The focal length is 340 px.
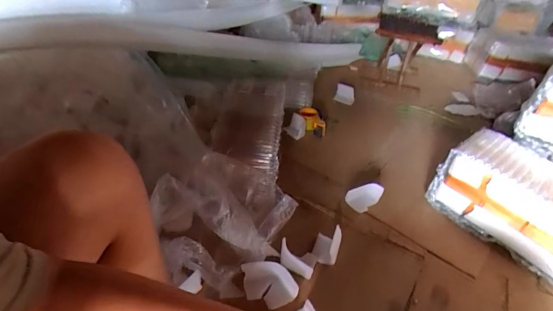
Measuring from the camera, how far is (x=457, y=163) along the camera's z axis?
0.990 metres

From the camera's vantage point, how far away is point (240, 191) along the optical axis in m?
0.997

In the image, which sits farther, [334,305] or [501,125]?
[501,125]

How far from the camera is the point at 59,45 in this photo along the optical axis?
1095 millimetres

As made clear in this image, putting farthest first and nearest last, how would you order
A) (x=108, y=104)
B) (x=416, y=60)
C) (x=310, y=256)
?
1. (x=416, y=60)
2. (x=108, y=104)
3. (x=310, y=256)

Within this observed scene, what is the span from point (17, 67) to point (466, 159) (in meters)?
1.313

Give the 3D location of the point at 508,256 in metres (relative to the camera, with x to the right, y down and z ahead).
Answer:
(0.660, 0.287, 0.974)

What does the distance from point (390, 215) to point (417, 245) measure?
0.447ft

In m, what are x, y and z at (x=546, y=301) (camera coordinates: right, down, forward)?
(0.694, 0.376, 0.883)

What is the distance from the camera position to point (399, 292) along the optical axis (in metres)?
0.896

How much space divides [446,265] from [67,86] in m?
1.314

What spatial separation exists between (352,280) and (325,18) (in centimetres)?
137.5

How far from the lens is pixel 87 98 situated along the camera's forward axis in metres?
1.159

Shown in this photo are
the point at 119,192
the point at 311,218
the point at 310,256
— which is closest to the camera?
the point at 119,192

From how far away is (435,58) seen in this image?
71.33 inches

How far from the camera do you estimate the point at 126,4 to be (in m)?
1.299

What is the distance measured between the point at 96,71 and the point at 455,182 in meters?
1.165

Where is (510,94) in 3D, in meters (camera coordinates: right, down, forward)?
(1.053, -0.276, 1.541)

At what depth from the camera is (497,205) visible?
96.0 cm

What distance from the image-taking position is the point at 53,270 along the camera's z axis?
305 mm

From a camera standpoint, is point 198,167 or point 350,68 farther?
point 350,68

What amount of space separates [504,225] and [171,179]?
927 millimetres

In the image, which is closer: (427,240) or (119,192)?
(119,192)
